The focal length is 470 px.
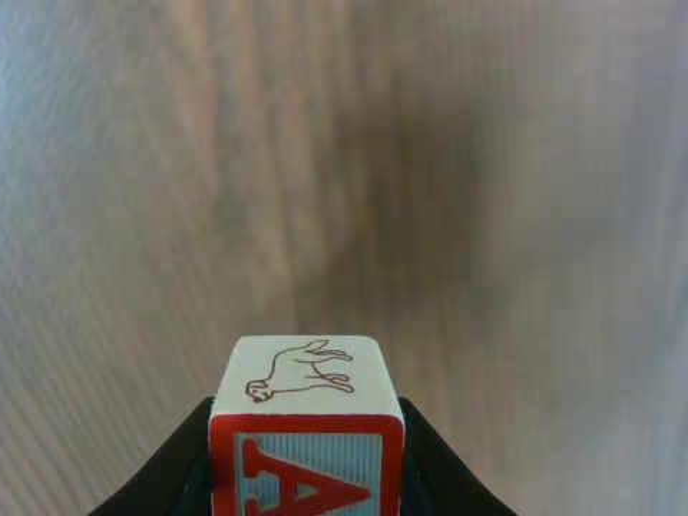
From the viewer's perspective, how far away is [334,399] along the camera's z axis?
74 mm

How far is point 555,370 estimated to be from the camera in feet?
0.82

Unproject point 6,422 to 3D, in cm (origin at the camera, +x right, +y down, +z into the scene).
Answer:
(-11.0, 5.3, 14.0)

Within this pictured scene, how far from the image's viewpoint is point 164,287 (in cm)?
15.1

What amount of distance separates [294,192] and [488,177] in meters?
0.08

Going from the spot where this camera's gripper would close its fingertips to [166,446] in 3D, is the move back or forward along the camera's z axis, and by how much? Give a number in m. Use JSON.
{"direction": "back", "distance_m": 0.025}

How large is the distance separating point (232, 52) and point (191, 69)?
1.4 cm

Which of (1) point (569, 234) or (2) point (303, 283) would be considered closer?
(2) point (303, 283)

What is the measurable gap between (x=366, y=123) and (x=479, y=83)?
50 millimetres

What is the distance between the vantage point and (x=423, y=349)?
207 millimetres

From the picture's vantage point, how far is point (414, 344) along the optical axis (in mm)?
204

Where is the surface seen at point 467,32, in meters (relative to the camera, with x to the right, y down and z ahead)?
(0.045, -0.083, 0.175)

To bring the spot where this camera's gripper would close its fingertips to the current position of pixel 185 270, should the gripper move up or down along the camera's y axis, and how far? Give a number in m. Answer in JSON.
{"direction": "up", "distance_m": 0.030}

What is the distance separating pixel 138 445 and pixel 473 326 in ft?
0.48

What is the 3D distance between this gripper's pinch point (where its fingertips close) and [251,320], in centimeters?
7.8

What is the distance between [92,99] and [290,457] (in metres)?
0.12

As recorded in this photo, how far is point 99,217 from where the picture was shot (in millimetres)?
137

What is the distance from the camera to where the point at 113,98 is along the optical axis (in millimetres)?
130

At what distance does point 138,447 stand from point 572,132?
21.8cm

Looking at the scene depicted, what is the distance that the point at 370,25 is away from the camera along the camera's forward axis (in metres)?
0.16

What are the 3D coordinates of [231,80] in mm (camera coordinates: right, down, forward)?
(-35, -56, 144)

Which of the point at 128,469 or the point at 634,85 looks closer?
the point at 128,469

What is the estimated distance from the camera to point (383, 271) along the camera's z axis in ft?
0.61

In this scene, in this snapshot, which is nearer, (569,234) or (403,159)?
(403,159)

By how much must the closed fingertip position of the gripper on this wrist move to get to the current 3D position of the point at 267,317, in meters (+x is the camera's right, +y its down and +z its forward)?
(-0.019, -0.012, 0.076)

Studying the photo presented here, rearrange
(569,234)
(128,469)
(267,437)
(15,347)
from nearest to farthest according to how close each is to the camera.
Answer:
(267,437), (15,347), (128,469), (569,234)

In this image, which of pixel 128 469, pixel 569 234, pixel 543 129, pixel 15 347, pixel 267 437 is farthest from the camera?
pixel 569 234
